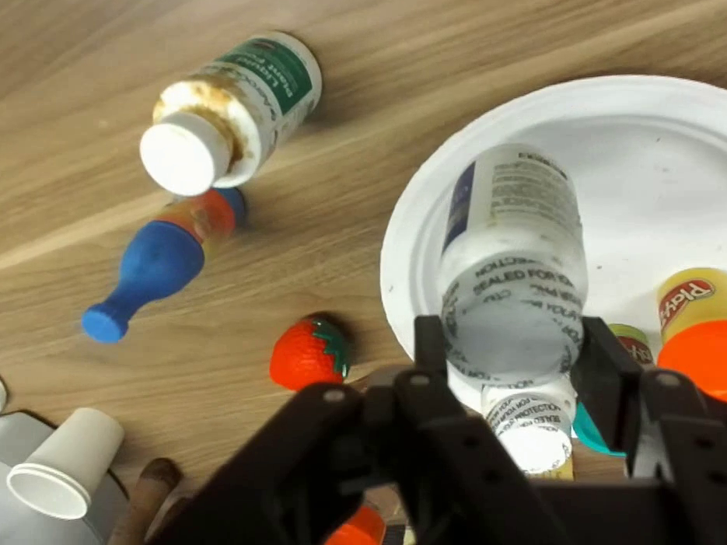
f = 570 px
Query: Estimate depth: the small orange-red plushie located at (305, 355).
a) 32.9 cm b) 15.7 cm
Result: a)
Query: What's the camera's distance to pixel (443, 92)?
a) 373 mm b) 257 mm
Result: b)
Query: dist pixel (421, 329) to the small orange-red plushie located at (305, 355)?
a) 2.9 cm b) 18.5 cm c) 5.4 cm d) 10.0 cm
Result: b)
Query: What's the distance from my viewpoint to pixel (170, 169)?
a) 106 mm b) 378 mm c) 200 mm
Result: c)
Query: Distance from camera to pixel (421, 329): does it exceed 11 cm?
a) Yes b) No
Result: a)
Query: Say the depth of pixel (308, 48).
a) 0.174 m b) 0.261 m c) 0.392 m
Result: b)
